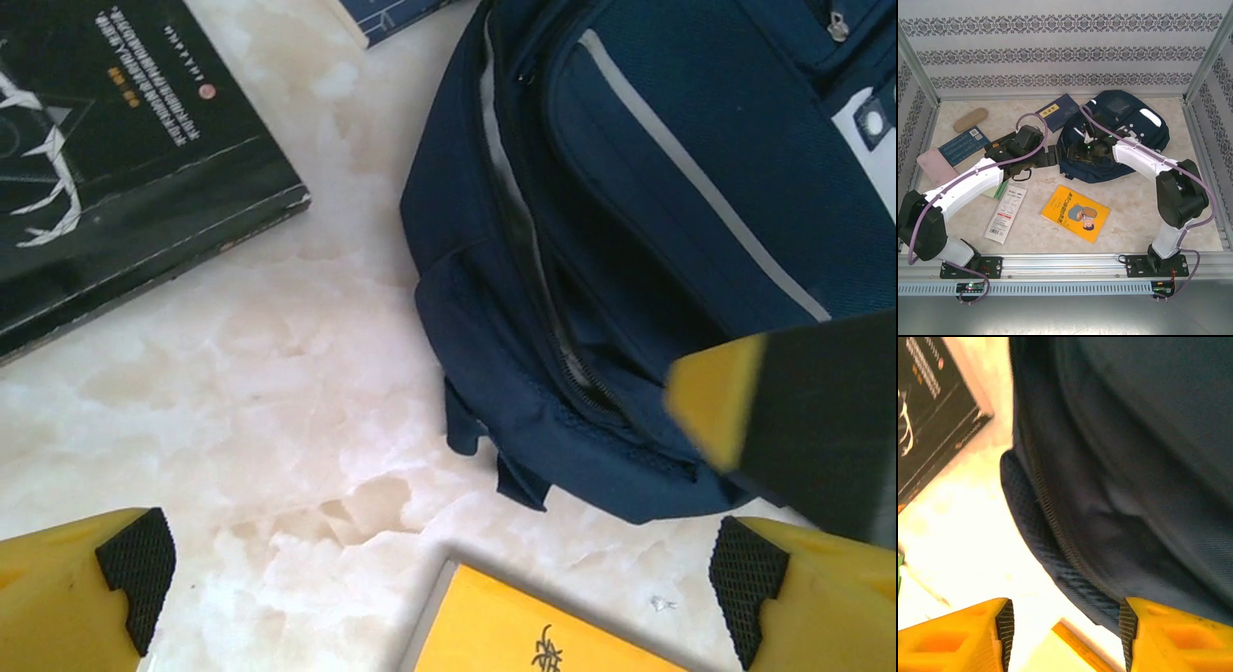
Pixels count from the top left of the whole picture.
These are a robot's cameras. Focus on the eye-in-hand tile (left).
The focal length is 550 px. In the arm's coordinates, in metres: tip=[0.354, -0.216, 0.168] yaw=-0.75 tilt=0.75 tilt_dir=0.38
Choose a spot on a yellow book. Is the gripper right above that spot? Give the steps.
Yellow book: at (540, 639)
Going straight down, the gripper lands at: (308, 490)
Offset right in the picture: about 0.102 m
Offset up in the picture: about -0.064 m
Picture right, in the arm's axes = (cos(yaw), sin(yaw)) = (cos(-0.75), sin(-0.75)) = (0.732, -0.682)
Picture up, in the arm's axes = (-sin(yaw), cos(yaw)) = (0.682, 0.732)
Move = offset right * picture right + offset up * picture up = 0.102 * (0.732, -0.682) + (-0.064) * (0.682, 0.732) = (0.031, -0.116) m
Target = tip + move = (0.354, -0.216) + (0.031, -0.116) = (0.385, -0.332) m
Distance to move = sqrt(0.031^2 + (-0.116)^2) = 0.120 m
Lined up (within 0.02 m)? 0.120 >= 0.02, so no
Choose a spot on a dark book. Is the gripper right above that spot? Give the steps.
Dark book: at (112, 168)
Going straight down, the gripper lands at: (308, 490)
Offset right in the picture: about -0.085 m
Offset up in the picture: about 0.125 m
Picture right, in the arm's axes = (cos(yaw), sin(yaw)) = (cos(-0.75), sin(-0.75)) = (0.732, -0.682)
Picture up, in the arm's axes = (-sin(yaw), cos(yaw)) = (0.682, 0.732)
Move = offset right * picture right + offset up * picture up = -0.085 * (0.732, -0.682) + 0.125 * (0.682, 0.732) = (0.023, 0.149) m
Target = tip + move = (0.354, -0.216) + (0.023, 0.149) = (0.377, -0.067) m
Distance to move = sqrt(0.023^2 + 0.149^2) = 0.151 m
Lined up (within 0.02 m)? 0.151 >= 0.02, so no
